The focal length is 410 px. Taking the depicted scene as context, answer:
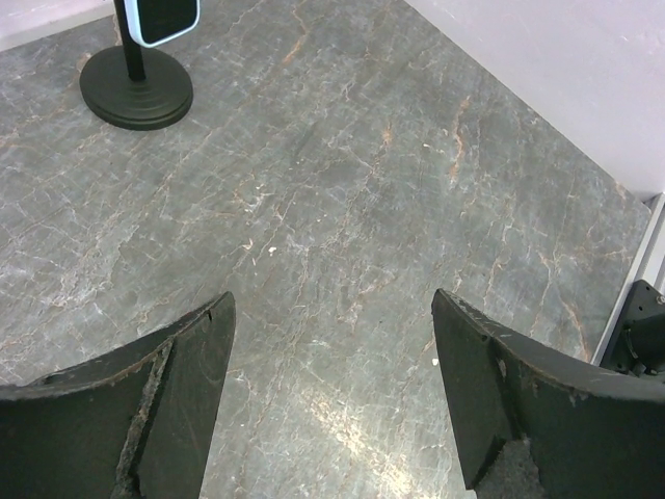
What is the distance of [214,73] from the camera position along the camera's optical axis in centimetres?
49.5

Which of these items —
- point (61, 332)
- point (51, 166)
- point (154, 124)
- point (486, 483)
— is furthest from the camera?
point (154, 124)

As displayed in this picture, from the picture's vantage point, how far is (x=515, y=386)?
0.080 meters

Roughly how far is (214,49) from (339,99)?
169 mm

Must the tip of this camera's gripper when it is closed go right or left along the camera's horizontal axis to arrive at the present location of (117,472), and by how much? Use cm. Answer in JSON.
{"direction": "left", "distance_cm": 3.8}

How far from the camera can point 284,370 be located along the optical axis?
0.372 meters

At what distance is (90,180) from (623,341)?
62.4 centimetres

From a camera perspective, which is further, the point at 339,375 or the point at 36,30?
the point at 36,30

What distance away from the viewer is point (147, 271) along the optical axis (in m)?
0.373

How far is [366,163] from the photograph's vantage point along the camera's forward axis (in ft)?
1.657

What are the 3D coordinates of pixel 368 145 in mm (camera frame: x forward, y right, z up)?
(519, 38, 135)

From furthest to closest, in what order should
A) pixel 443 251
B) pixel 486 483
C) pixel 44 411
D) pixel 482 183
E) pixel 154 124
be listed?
1. pixel 482 183
2. pixel 443 251
3. pixel 154 124
4. pixel 486 483
5. pixel 44 411

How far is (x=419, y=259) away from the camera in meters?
0.468

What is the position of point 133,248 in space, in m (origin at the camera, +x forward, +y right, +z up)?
(0.378, -0.191, 0.002)

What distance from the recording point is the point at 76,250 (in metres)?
0.362

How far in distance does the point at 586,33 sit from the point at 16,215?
2.427ft

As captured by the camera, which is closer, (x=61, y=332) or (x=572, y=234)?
(x=61, y=332)

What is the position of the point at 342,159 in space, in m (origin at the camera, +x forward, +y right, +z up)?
(0.497, 0.005, 0.111)

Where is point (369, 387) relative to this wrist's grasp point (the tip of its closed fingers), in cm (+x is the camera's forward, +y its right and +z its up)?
(23.9, 3.1, -11.2)

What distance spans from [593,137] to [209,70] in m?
0.593

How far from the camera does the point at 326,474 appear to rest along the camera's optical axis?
34.6 centimetres

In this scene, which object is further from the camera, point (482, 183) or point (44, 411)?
point (482, 183)

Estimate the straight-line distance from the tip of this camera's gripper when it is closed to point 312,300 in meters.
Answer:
0.262

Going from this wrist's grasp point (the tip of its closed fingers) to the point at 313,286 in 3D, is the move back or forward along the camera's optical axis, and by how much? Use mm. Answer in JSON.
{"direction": "forward", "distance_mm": 266}

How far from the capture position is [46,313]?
0.335 m

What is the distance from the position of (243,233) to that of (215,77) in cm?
21.4

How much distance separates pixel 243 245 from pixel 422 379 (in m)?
0.224
